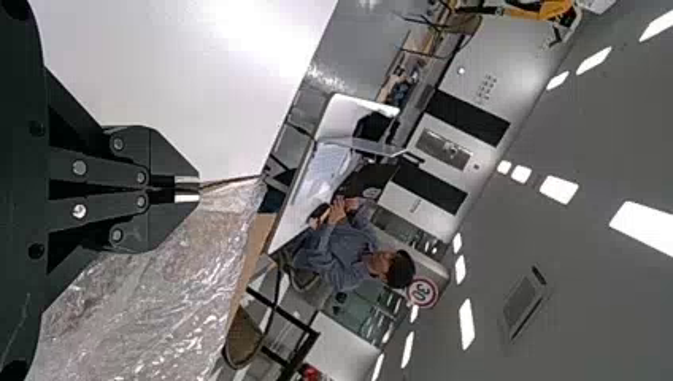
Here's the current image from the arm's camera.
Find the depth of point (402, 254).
194.7 centimeters.
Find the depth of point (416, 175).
1077.5 centimeters.
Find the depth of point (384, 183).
165.9 centimeters.
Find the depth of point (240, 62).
37.7 centimeters.
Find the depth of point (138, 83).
27.4 centimeters.
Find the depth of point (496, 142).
983.8 centimeters.
